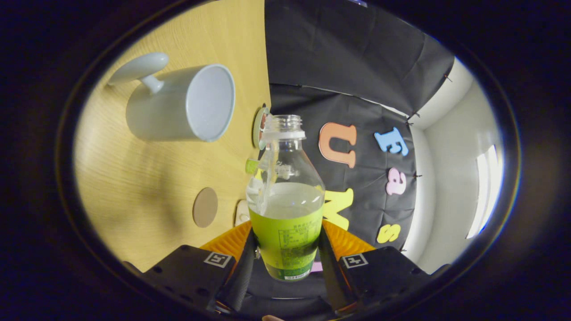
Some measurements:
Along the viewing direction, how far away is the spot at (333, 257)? 7.3 centimetres
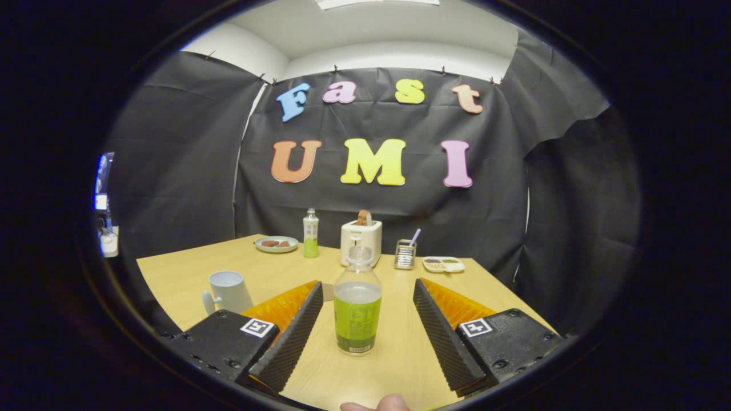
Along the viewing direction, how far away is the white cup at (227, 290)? 19.6 centimetres
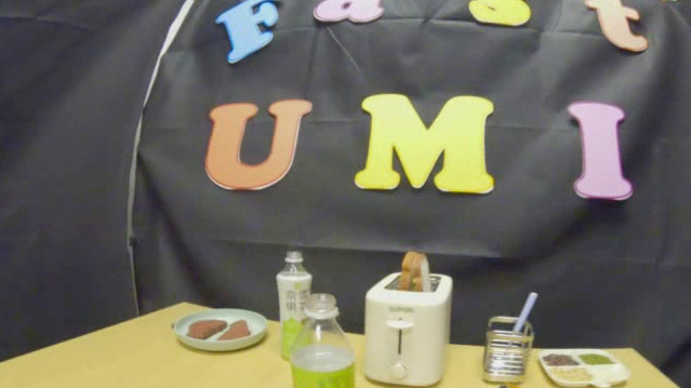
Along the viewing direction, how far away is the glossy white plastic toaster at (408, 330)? 46.7 centimetres
